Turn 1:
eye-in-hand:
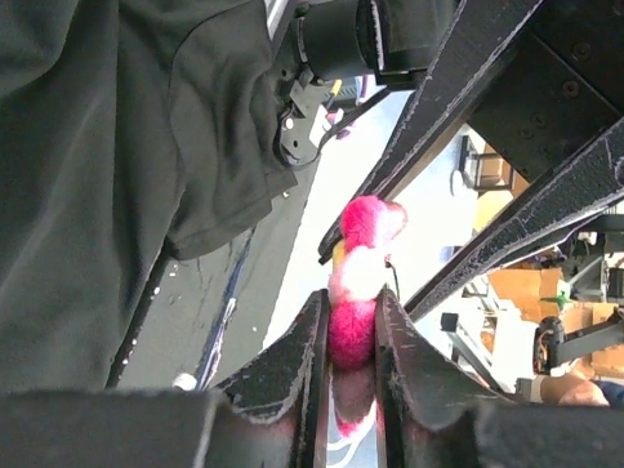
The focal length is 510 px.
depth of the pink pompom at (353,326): 10.6 cm
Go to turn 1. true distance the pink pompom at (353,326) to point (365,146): 44.6 cm
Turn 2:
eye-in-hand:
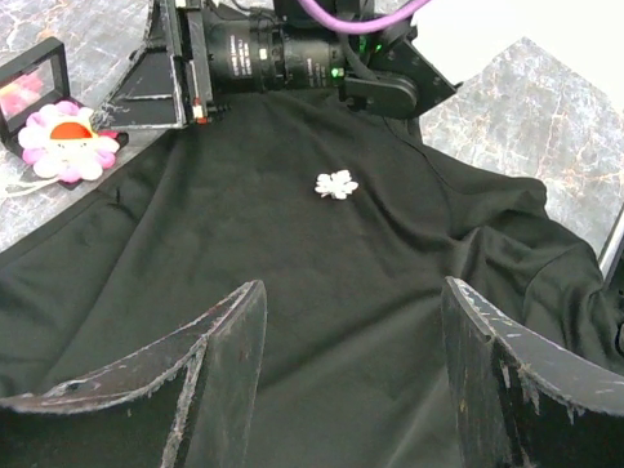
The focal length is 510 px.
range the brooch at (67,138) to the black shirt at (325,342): 26.4 cm
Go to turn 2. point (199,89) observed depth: 37.2 cm
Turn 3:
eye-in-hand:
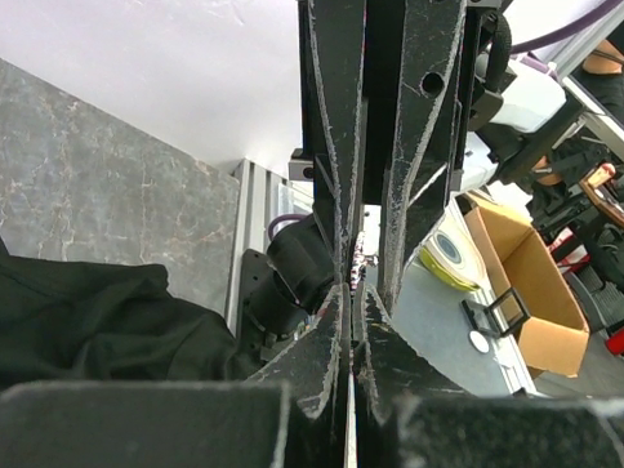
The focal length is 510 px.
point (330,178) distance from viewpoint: 19.6 cm
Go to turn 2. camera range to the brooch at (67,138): 42.2 cm
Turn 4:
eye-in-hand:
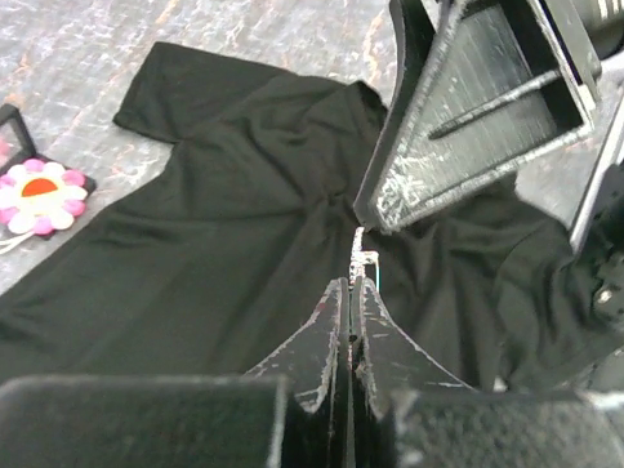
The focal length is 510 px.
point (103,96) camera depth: 55.2 cm
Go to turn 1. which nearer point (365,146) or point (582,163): point (582,163)
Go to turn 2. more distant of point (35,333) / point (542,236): point (542,236)
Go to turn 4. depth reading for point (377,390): 6.8 cm
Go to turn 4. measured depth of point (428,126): 17.9 cm
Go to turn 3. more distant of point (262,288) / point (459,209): point (459,209)
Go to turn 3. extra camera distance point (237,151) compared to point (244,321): 23.6 cm
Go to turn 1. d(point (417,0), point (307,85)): 12.1 cm
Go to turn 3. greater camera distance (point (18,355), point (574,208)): point (574,208)
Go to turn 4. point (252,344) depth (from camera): 42.8 cm
